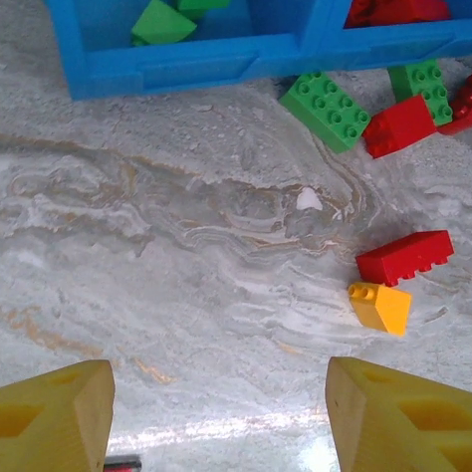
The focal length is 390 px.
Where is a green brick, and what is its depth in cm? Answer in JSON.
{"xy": [315, 99], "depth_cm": 28.2}
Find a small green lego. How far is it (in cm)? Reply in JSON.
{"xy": [160, 24], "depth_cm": 24.1}
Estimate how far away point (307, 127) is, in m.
0.303
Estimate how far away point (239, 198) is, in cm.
28.6
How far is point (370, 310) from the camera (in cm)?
28.2
